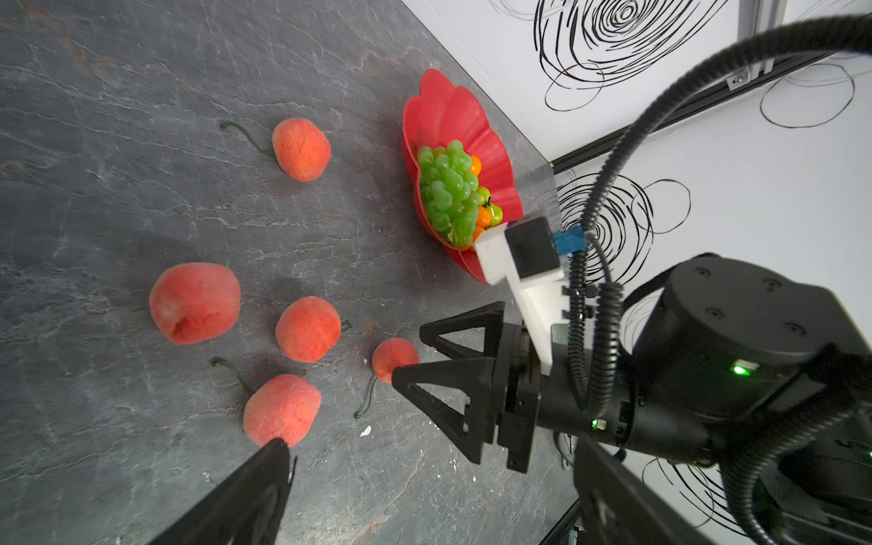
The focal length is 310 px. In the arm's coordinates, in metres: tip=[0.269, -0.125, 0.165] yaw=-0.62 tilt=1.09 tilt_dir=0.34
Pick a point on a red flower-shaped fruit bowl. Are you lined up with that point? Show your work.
Red flower-shaped fruit bowl: pixel (448, 107)
Where the gripper would land if lowered straight down: (260, 426)
Error right in the image: about 0.169 m
Error up in the image: about 0.350 m
Image right, in the arm's axes = (cos(yaw), sin(yaw)) = (cos(-0.62), sin(-0.62)) = (0.814, -0.581)
Image up, in the arm's axes = (-sin(yaw), cos(yaw)) = (0.581, 0.814)
Move = error right * image right + error up * image up = 0.169 * (0.814, -0.581) + 0.350 * (0.581, 0.814) = (0.341, 0.187) m
New position = tip + move = (0.269, -0.125) + (0.341, 0.187) = (0.610, 0.062) m
Distance to move = sqrt(0.341^2 + 0.187^2) = 0.389 m
Lined up (within 0.02 m)? 0.389 >= 0.02, so no
